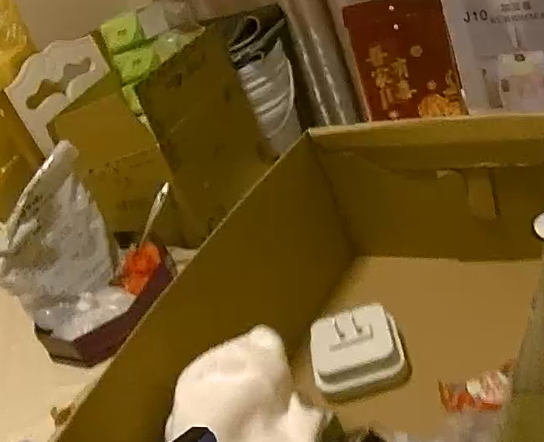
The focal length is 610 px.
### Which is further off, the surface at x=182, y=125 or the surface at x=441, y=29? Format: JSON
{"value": "surface at x=182, y=125"}

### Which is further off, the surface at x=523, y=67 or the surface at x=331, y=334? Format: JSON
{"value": "surface at x=523, y=67"}

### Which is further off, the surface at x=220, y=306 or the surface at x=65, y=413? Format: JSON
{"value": "surface at x=65, y=413"}

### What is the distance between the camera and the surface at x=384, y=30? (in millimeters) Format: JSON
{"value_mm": 614}

